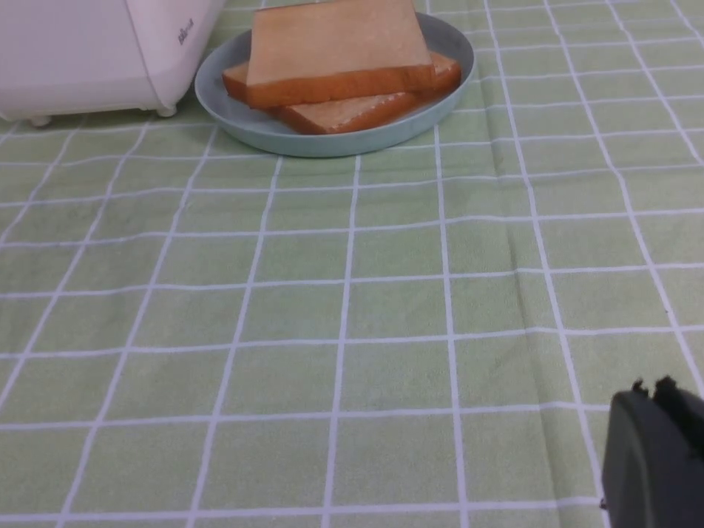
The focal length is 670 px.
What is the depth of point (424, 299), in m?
0.31
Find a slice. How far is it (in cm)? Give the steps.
Position in the image: (339, 50)
Opposite edges: (250, 60), (424, 40)
Size in the image = √((424 − 250)² + (60 − 40)²) = 175 px
True size ≈ 11.5 cm
Distance = focal length × true size / size in the image = 670 × 11.5 / 175 = 44.0 cm
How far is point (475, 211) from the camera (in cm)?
35.8
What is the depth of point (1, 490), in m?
0.26
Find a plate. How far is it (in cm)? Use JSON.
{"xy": [254, 128], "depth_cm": 43.3}
